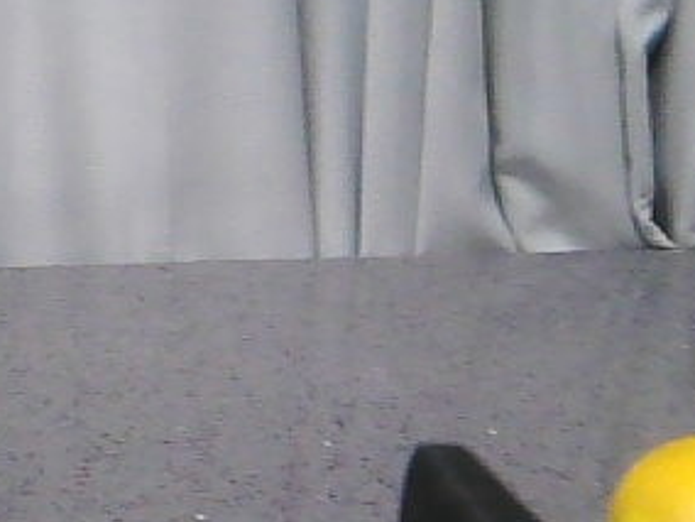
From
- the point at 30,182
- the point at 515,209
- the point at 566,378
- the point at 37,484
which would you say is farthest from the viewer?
the point at 515,209

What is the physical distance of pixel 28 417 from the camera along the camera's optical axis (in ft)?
1.776

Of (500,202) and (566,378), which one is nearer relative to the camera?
(566,378)

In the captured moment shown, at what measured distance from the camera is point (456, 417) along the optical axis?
55.7cm

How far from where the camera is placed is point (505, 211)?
29.03 inches

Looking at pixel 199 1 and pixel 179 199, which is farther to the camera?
pixel 179 199

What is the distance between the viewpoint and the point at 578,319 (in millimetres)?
655

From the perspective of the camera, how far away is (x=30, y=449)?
1.701 ft

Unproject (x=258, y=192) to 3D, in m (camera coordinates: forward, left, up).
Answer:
(0.700, 0.052, 0.040)

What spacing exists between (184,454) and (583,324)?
9.25 inches

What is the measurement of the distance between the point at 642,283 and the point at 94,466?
1.110 feet

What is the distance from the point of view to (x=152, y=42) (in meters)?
0.650

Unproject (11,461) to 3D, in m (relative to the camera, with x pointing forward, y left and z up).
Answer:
(0.508, 0.143, -0.086)

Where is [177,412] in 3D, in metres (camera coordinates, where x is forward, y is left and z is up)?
(0.551, 0.078, -0.069)

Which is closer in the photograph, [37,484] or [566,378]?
[37,484]

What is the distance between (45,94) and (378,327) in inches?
9.11

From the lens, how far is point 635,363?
0.611 meters

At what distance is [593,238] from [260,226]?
0.197m

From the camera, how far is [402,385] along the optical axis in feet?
1.913

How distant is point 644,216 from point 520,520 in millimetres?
652

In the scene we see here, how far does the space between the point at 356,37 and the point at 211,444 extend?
261 mm

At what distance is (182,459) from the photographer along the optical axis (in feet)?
1.693

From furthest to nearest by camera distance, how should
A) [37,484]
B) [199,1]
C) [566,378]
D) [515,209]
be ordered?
[515,209] → [199,1] → [566,378] → [37,484]
